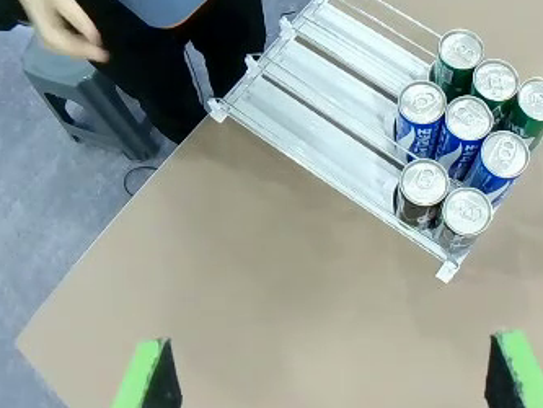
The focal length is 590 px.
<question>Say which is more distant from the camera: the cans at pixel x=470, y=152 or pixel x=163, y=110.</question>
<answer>Pixel x=163, y=110, I'd say.</answer>
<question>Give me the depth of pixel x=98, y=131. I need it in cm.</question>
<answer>Its depth is about 174.4 cm.</answer>
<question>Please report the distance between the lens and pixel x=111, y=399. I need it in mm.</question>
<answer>704 mm.</answer>
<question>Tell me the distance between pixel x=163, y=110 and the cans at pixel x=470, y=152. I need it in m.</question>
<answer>Around 0.706 m.</answer>
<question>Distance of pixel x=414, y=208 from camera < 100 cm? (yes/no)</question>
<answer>yes</answer>
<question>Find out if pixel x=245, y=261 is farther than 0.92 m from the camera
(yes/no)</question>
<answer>no</answer>
